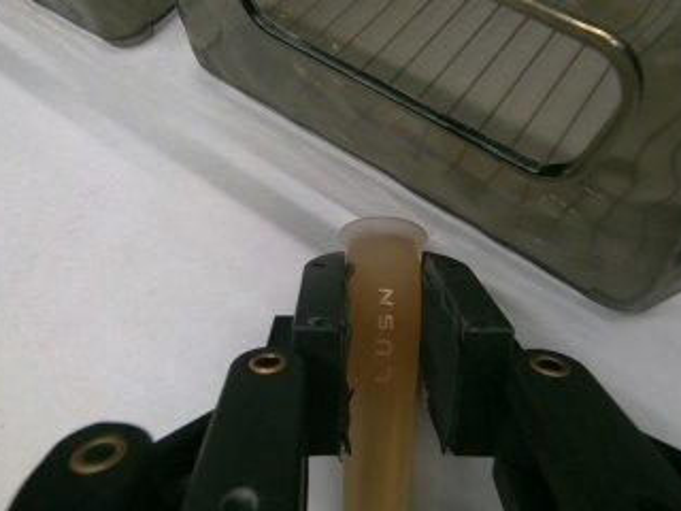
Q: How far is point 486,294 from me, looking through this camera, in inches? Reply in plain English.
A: Measured from the camera, point 486,294 is 3.1 in away.
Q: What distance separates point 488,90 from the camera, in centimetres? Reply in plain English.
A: Point 488,90 lies at roughly 14.2 cm from the camera.
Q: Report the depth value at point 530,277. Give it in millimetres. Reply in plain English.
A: The z-distance from the camera to point 530,277 is 117 mm.
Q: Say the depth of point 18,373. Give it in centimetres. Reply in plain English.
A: Point 18,373 is at a depth of 11.0 cm.
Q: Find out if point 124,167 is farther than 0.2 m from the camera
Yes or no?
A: No
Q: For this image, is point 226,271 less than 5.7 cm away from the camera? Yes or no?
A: No
